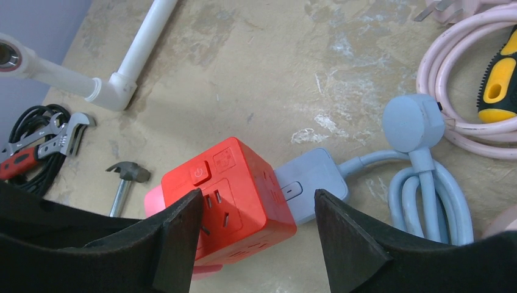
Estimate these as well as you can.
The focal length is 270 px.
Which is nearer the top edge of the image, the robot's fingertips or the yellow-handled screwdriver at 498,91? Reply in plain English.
The yellow-handled screwdriver at 498,91 is nearer the top of the image than the robot's fingertips.
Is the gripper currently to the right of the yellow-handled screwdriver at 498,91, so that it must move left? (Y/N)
N
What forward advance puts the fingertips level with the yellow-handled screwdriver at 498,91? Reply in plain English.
The along-axis distance from the fingertips to the yellow-handled screwdriver at 498,91 works out to 5.2 cm.
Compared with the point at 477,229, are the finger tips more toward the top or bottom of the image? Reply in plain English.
The finger tips are nearer the top of the image than the point at 477,229.
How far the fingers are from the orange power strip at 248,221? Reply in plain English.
The gap between the jaw tips and the orange power strip at 248,221 is about 1.5 cm.
